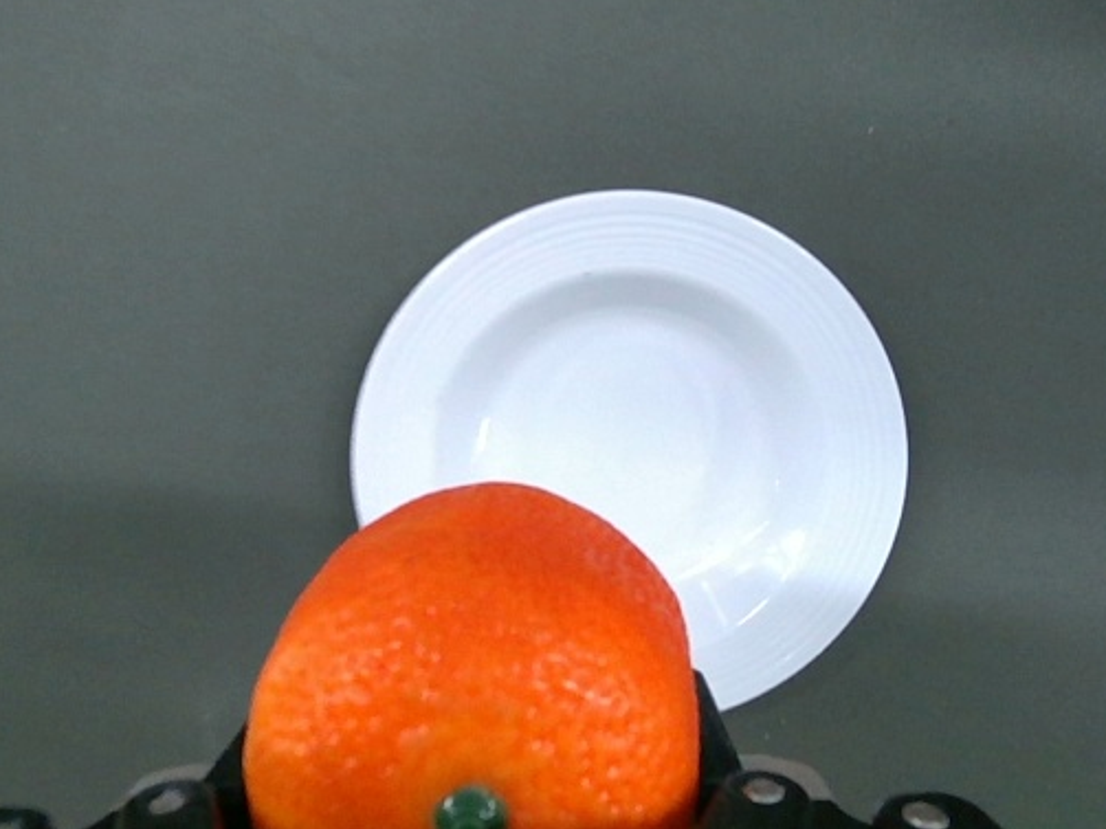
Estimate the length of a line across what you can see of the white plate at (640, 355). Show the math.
Physical size ~ 22.2 cm
Edges: (410, 295), (892, 540)
Size in the image = sqrt((892 - 410)**2 + (540 - 295)**2) = 541 px
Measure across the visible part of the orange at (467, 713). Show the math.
Physical size ~ 6.0 cm
Edges: (249, 713), (695, 713)
Size in the image = 695 - 249 = 446 px
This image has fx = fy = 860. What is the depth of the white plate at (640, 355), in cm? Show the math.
Depth = focal length * physical size / size in the image = 860 * 22.2 / 541 = 35.3 cm
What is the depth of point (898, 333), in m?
0.362
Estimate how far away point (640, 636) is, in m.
0.113
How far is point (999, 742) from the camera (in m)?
0.395
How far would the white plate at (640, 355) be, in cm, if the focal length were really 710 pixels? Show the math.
Depth = focal length * physical size / size in the image = 710 * 22.2 / 541 = 29.1 cm
